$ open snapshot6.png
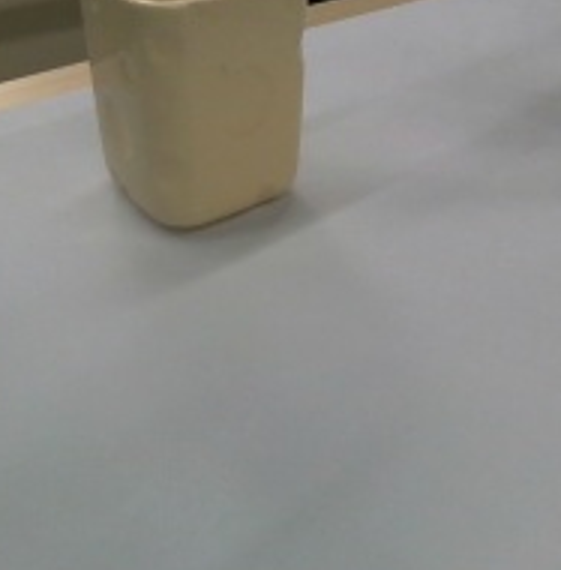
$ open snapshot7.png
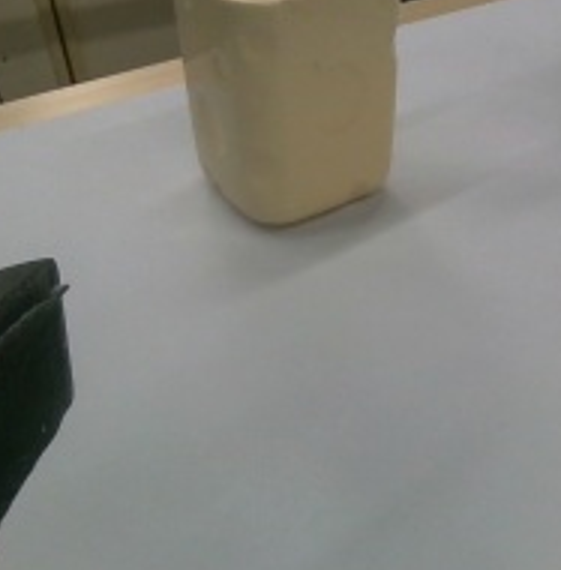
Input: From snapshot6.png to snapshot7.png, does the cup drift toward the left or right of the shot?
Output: Right.
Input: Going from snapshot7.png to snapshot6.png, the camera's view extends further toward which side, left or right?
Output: Right.
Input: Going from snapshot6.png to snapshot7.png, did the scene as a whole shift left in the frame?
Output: No.
